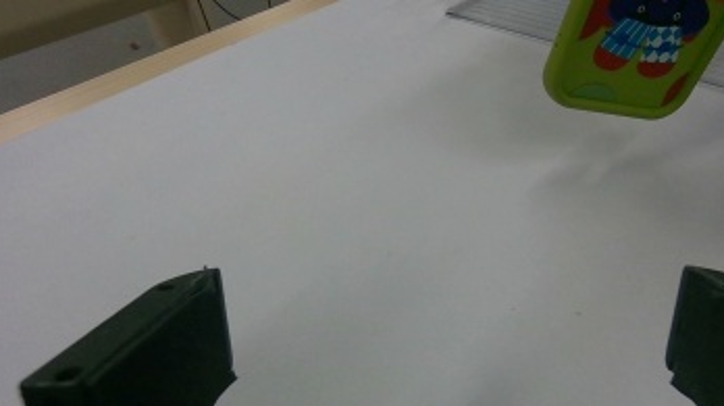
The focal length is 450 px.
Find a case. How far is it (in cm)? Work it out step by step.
Pixel: (637, 53)
Opposite edges: (548, 59), (710, 59)
Size in pixels = 710 - 548 = 162 px
Actual size ~ 7.7 cm
Depth = focal length * actual size / size in pixels = 450 * 7.7 / 162 = 21.4 cm
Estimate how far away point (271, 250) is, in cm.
22.2
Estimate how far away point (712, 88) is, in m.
0.30
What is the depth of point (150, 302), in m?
0.07
